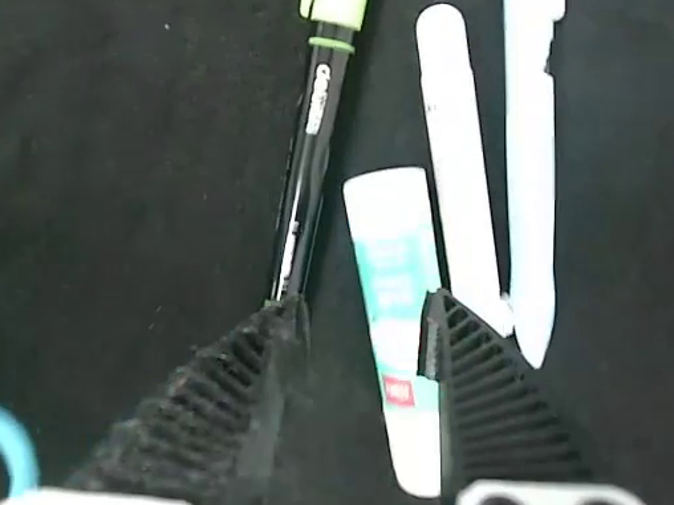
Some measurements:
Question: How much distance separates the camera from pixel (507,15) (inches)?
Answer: I'd say 5.8 in.

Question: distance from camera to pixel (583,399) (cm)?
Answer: The camera is 17.4 cm from pixel (583,399).

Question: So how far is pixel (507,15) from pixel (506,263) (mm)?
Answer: About 64 mm, straight-line.

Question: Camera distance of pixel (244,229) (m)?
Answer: Somewhere near 0.163 m.

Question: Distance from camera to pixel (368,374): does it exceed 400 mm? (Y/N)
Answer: N

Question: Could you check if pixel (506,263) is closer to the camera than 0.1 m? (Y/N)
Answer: N

